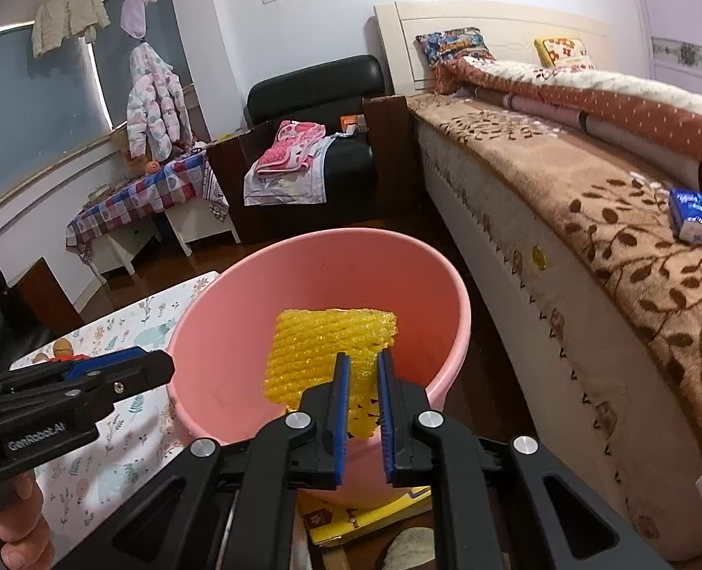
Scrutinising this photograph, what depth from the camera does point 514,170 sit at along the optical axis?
42.0cm

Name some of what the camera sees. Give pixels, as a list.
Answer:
- yellow foam net (331, 346)

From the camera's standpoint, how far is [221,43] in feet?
4.42

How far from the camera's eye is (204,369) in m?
0.23

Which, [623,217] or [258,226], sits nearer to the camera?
[623,217]

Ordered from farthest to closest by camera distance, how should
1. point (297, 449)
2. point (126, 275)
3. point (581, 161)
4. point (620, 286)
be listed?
point (126, 275)
point (581, 161)
point (620, 286)
point (297, 449)

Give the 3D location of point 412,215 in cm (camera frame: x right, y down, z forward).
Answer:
(27.5, -31.4, 135.0)

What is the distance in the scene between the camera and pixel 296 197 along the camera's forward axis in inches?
50.26

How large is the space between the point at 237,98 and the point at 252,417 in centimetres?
195.3

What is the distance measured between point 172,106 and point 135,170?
1.532 feet

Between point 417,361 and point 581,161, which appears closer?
point 417,361

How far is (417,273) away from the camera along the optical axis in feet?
0.83

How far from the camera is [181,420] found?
0.15m

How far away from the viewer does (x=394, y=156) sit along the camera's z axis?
121.0 cm

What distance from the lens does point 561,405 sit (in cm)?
36.0

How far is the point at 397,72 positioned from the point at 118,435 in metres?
1.89

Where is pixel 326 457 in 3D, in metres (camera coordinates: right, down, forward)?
(-0.007, 0.043, 0.069)

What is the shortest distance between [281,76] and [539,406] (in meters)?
1.96
